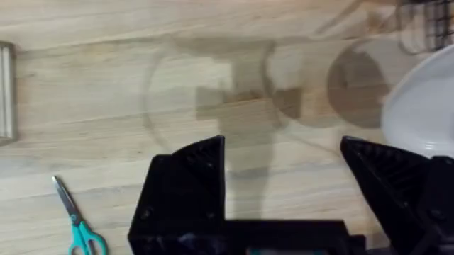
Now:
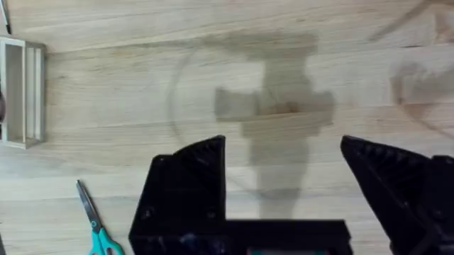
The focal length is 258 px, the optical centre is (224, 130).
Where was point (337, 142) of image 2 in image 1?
[295, 123]
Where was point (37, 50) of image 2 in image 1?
[5, 49]
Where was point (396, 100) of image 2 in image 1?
[341, 84]
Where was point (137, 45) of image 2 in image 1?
[108, 42]
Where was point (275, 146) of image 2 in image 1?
[242, 131]
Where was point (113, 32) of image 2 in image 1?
[82, 30]
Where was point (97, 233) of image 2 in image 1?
[77, 226]
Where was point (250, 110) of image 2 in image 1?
[219, 99]
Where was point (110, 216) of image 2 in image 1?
[89, 209]
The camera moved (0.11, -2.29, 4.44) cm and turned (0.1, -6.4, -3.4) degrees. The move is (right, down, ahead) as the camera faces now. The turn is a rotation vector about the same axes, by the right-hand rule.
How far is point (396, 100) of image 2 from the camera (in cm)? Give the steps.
In image 1: (341, 84)
Lens distortion: small
With the camera's turn undone = (341, 84) rotated by (-0.1, 6.4, 3.4) degrees = (380, 90)
Parallax in x = 380 - 396 = -16 px
Pixels from centre = 380 - 224 = 156 px
Depth = (focal length * move right - pixels from centre * move ahead) / parallax = (258 * 0.11 - 156 * 4.44) / (-16) = (28.38 - 692.64) / (-16) = -664.26 / (-16) = 41.5 cm
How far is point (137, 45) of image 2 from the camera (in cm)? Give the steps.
In image 1: (108, 42)
Lens distortion: small
With the camera's turn undone = (108, 42) rotated by (-0.1, 6.4, 3.4) degrees = (146, 40)
Parallax in x = 146 - 137 = 9 px, too small to triangulate
Estimated depth: about 44.3 cm
